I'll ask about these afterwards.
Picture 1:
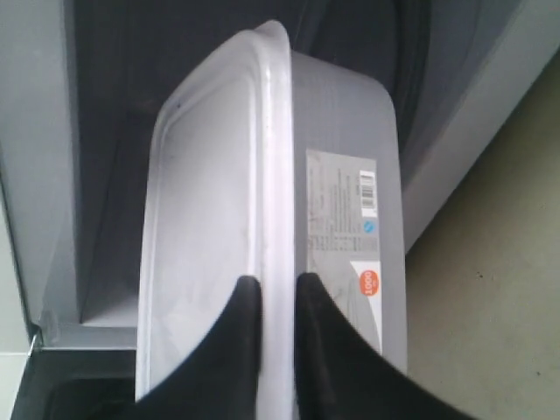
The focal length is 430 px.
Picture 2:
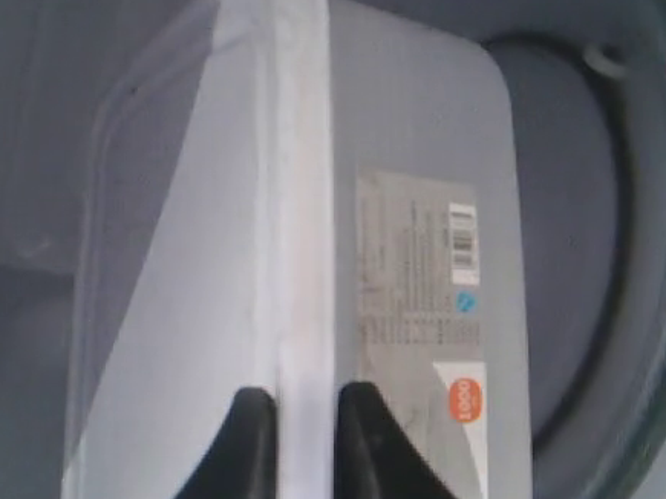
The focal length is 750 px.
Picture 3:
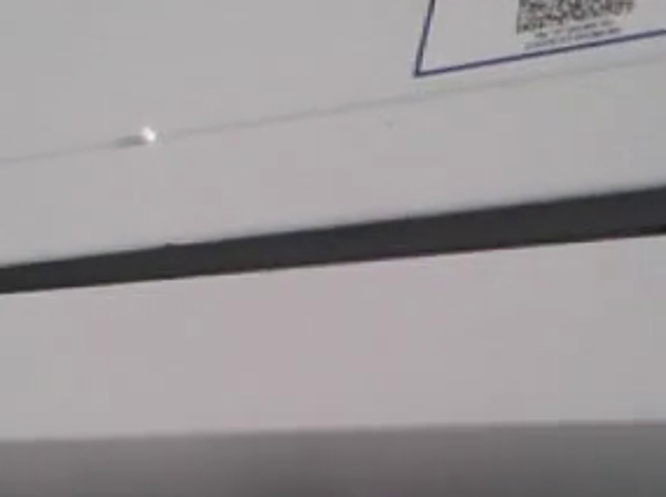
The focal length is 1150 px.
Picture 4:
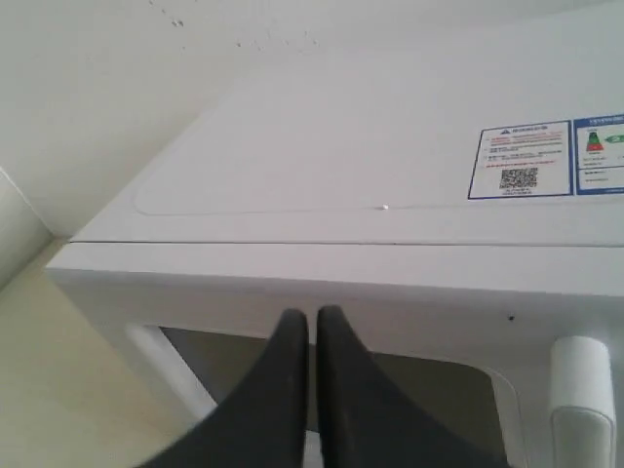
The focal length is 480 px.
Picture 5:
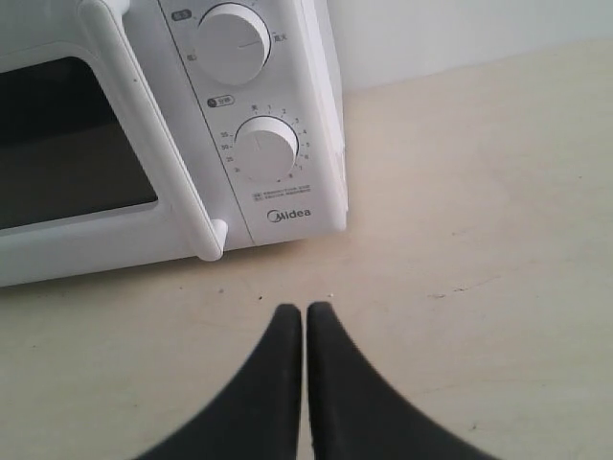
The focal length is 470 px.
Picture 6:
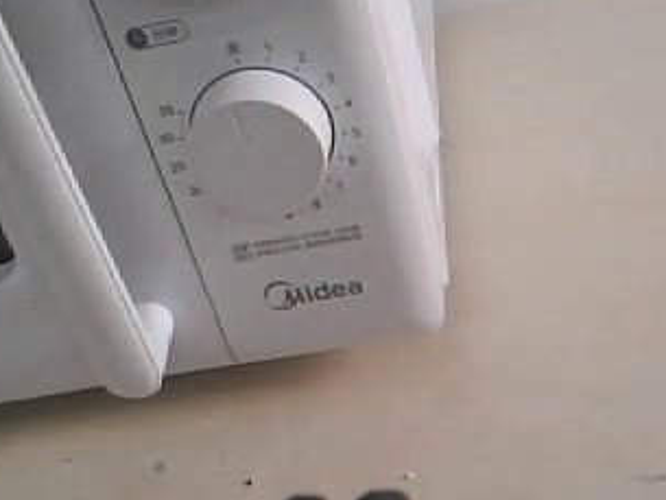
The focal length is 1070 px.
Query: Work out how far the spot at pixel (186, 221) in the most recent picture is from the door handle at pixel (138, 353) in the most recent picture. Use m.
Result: about 0.047m
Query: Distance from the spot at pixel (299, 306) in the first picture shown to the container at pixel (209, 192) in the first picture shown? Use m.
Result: about 0.069m
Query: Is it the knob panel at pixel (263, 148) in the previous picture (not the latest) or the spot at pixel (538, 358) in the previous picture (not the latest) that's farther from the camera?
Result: the knob panel at pixel (263, 148) in the previous picture (not the latest)
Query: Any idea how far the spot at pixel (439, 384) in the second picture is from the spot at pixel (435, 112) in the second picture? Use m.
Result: about 0.054m
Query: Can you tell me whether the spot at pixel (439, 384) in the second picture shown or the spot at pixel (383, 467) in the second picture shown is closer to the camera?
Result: the spot at pixel (383, 467) in the second picture shown
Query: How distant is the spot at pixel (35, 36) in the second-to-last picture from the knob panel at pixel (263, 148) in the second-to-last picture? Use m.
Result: about 0.157m
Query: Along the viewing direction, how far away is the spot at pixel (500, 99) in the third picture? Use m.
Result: about 0.154m
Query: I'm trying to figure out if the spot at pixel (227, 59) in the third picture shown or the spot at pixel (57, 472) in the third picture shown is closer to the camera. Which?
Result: the spot at pixel (57, 472) in the third picture shown
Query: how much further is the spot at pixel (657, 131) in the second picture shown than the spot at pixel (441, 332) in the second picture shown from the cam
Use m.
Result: about 0.075m
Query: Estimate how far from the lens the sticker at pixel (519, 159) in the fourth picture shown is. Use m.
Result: about 0.249m
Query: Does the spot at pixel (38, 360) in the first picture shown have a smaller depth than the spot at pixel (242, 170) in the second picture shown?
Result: no
